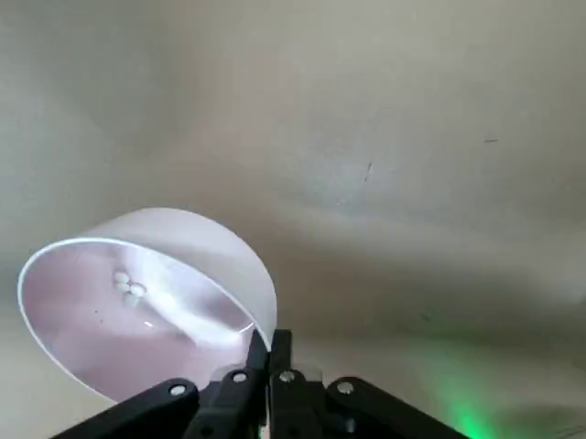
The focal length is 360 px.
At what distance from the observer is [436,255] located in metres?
0.350

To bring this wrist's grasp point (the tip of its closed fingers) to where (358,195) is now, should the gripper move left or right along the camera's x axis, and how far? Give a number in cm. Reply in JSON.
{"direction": "right", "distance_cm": 6.4}

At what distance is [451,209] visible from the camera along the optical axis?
0.324 m

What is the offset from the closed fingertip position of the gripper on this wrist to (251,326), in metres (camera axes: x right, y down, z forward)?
(-0.014, 0.001, 0.029)

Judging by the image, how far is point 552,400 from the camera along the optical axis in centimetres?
50.8

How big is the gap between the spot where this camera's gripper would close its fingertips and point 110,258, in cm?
8.7

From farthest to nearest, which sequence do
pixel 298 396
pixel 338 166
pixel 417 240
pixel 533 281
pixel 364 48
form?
1. pixel 533 281
2. pixel 417 240
3. pixel 338 166
4. pixel 364 48
5. pixel 298 396

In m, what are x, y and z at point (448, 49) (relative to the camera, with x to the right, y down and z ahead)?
(0.110, -0.123, 0.252)

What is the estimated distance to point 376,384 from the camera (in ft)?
1.477

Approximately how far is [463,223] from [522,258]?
0.090 metres

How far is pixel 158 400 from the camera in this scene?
9.7 centimetres

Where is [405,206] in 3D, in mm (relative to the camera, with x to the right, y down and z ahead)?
(99, -13, 316)

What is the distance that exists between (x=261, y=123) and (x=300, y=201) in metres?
0.075

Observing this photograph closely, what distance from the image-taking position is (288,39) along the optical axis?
0.237 m

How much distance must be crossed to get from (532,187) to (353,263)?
17.7cm

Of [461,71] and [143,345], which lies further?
[461,71]

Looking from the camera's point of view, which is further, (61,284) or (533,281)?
(533,281)

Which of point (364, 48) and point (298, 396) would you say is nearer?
point (298, 396)

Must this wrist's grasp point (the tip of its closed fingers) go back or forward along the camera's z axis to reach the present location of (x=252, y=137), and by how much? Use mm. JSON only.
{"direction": "forward", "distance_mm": 113}

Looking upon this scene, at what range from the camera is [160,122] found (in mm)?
254

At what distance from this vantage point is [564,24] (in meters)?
0.252

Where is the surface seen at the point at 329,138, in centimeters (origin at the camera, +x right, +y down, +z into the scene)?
(2.7, -6.4, 27.6)

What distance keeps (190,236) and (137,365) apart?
0.089 m

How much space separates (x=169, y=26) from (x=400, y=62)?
15.9 cm

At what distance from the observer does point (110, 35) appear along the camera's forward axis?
8.77 inches

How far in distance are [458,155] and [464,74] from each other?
6.5 centimetres

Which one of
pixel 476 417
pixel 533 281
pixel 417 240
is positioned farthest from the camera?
pixel 476 417
